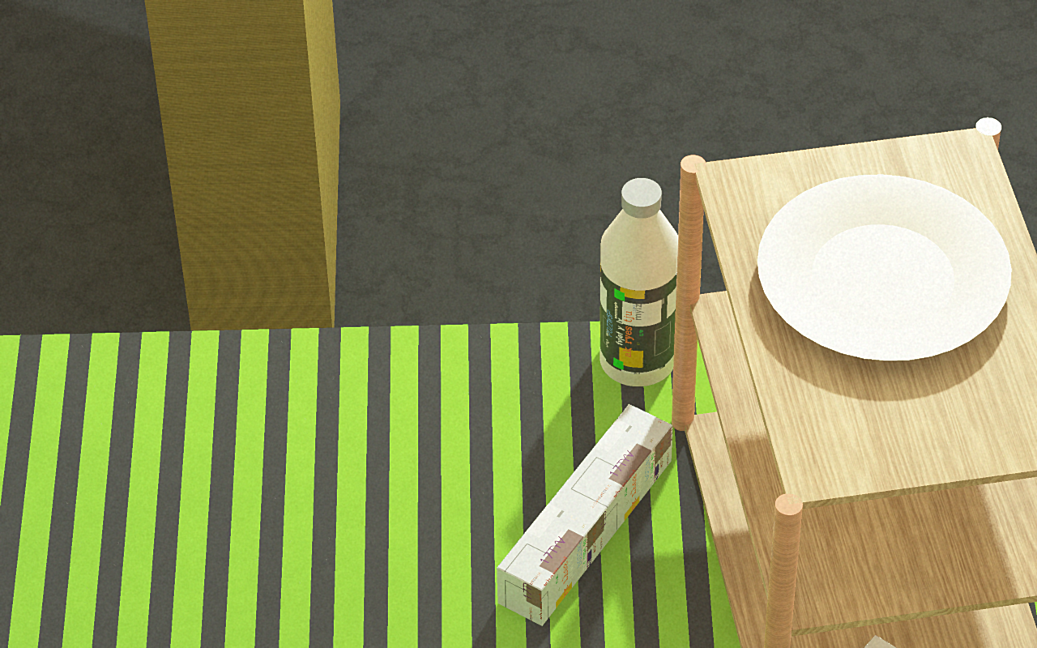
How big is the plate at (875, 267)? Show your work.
Real size ≈ 17.3 cm
Opposite edges: (758, 267), (1010, 267)
Size in the image = 1010 - 758 = 252 px
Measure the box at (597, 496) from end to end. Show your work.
Real size ≈ 19.3 cm
Opposite edges: (510, 609), (658, 419)
Size in the image = √((658 - 510)² + (609 - 419)²) = 241 px
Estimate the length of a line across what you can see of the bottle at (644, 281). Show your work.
Real size ≈ 5.8 cm
Opposite edges: (600, 280), (675, 283)
Size in the image = √((675 - 600)² + (283 - 280)²) = 75 px
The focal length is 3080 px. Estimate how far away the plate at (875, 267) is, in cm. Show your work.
Distance from the camera = focal length · real size / size in the image = 3080 · 17.3 / 252 = 211.4 cm
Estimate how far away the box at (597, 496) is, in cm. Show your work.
Distance from the camera = focal length · real size / size in the image = 3080 · 19.3 / 241 = 246.7 cm
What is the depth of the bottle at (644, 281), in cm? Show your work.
Distance from the camera = focal length · real size / size in the image = 3080 · 5.8 / 75 = 238.2 cm
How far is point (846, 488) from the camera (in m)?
2.007
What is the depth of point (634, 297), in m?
2.369
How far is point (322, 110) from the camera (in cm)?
341.6
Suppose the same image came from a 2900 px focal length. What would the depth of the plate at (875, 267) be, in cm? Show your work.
Distance from the camera = focal length · real size / size in the image = 2900 · 17.3 / 252 = 199.1 cm
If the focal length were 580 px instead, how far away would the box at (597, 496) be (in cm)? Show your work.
Distance from the camera = focal length · real size / size in the image = 580 · 19.3 / 241 = 46.4 cm
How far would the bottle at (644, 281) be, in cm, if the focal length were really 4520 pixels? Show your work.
Distance from the camera = focal length · real size / size in the image = 4520 · 5.8 / 75 = 349.5 cm
